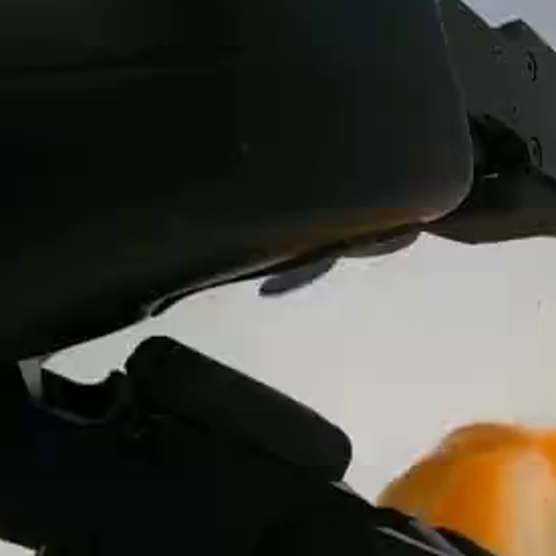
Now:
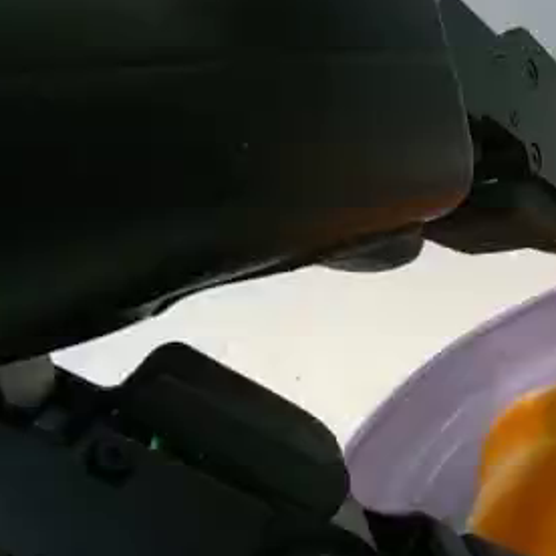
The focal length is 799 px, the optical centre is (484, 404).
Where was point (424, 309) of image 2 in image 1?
out of view
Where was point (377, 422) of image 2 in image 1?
out of view
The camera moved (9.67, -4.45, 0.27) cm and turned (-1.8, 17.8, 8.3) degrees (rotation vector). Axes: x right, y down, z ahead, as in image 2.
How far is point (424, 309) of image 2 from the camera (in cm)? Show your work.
In image 1: out of view, so can't triangulate
Depth ~ 31.7 cm
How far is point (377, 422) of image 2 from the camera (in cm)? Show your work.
In image 1: out of view, so can't triangulate
Depth ~ 23.6 cm
